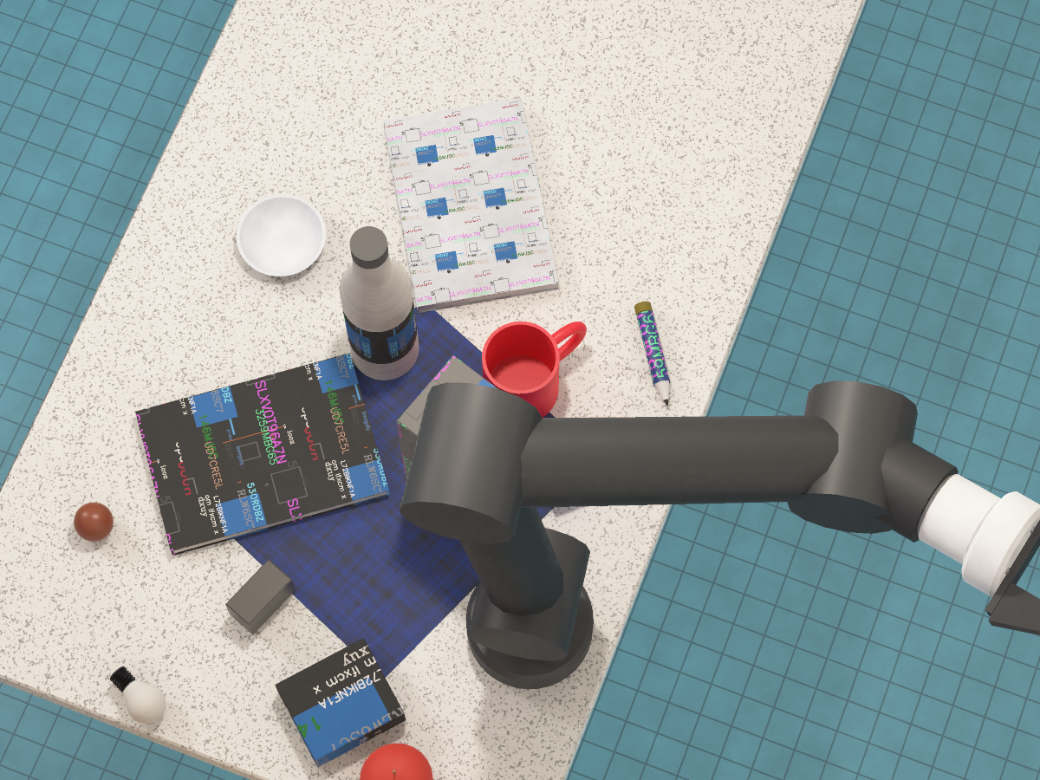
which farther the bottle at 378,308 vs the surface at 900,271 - The surface at 900,271
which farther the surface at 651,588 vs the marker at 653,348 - The surface at 651,588
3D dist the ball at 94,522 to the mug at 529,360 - 0.40 m
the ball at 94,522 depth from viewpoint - 2.11 m
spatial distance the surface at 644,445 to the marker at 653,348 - 0.45 m
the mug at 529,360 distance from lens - 2.19 m
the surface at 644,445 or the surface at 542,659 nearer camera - The surface at 644,445
